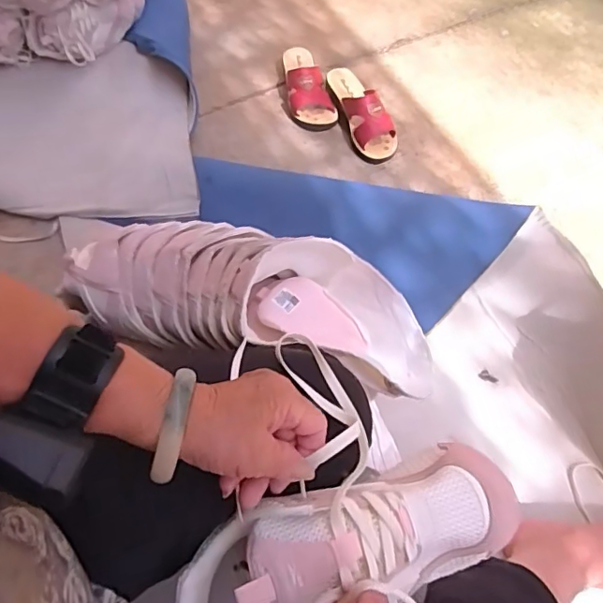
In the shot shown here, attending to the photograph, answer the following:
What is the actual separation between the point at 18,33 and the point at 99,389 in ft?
3.452

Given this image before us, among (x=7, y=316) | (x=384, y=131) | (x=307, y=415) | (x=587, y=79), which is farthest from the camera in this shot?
(x=587, y=79)

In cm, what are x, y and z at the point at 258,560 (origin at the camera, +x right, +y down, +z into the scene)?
(-2.8, 16.6, 36.4)

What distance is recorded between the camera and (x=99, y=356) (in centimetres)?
30.3

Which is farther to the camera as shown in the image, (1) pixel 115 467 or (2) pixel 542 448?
(2) pixel 542 448

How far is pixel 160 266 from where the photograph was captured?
574mm

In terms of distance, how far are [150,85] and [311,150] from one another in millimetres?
358

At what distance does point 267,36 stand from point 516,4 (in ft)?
1.966

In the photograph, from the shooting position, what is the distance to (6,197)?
94.7 centimetres

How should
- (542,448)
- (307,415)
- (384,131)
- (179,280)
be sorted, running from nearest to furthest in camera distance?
(307,415)
(179,280)
(542,448)
(384,131)

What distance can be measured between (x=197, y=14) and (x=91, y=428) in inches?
45.57

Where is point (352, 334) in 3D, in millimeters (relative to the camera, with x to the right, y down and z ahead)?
(55, 34, 575)

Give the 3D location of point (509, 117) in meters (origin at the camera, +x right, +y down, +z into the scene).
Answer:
(0.419, -0.372, 1.033)

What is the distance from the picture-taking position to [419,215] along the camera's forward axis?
0.826 metres

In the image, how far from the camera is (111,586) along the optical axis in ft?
1.251

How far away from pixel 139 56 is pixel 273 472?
0.987 m

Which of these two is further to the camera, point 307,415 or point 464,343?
point 464,343

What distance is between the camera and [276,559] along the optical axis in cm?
36.4

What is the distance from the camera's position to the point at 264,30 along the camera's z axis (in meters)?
1.147

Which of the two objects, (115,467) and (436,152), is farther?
(436,152)

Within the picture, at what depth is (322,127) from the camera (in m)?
1.016

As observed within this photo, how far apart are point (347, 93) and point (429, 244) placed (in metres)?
0.382

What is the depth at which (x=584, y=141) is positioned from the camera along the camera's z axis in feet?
3.330
